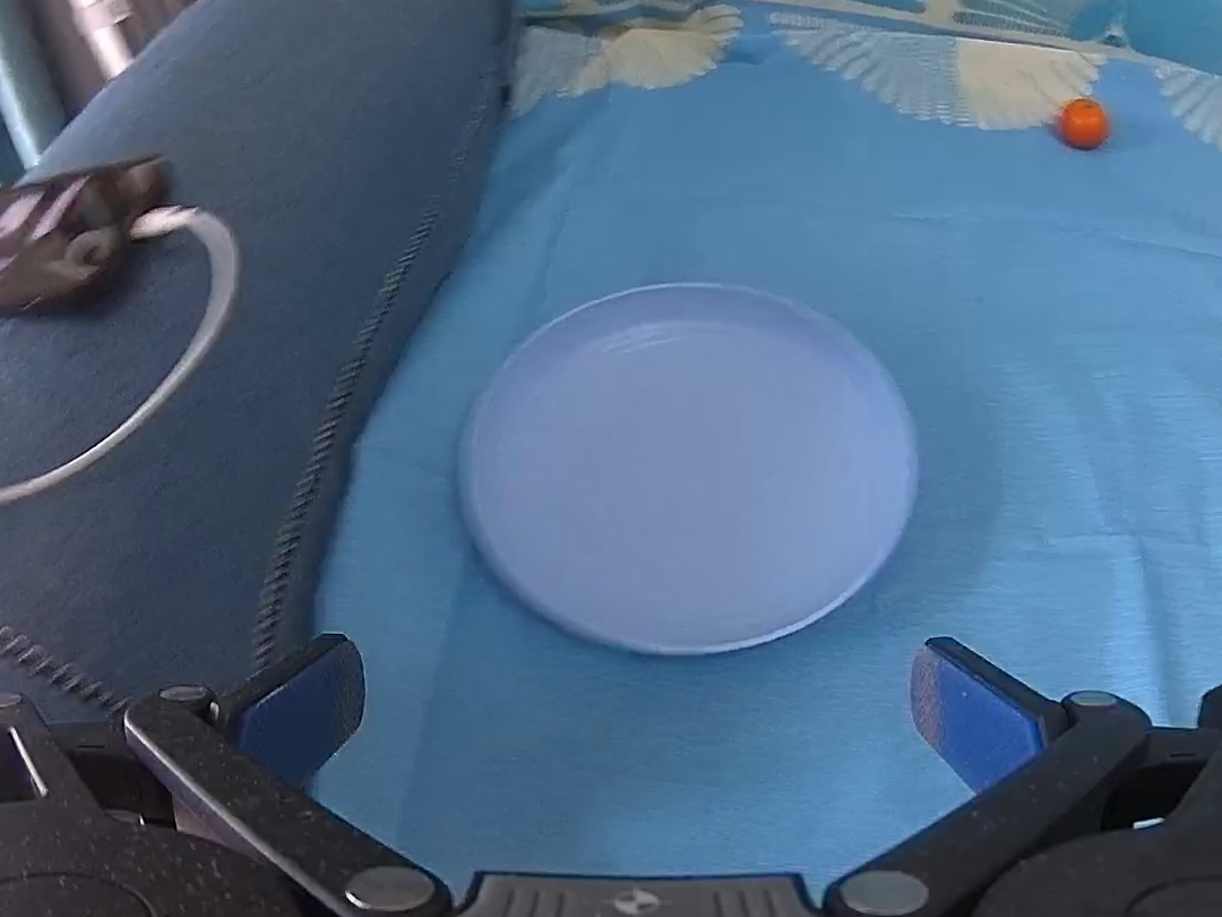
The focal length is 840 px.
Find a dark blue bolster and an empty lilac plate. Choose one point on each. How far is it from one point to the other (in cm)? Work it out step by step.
Dark blue bolster: at (309, 176), depth ~ 36.1 cm
Empty lilac plate: at (690, 466), depth ~ 38.7 cm
Offset across the image ~ 22.5 cm
Depth offset = 38.7 - 36.1 = 2.6 cm
Distance = sqrt(offset across the image**2 + depth offset**2) = sqrt(22.5**2 + 2.6**2) = 22.6 cm
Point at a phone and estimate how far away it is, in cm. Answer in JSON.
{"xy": [17, 240], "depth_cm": 27.0}
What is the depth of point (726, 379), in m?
0.41
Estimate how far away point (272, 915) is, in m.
0.05
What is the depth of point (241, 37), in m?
0.38
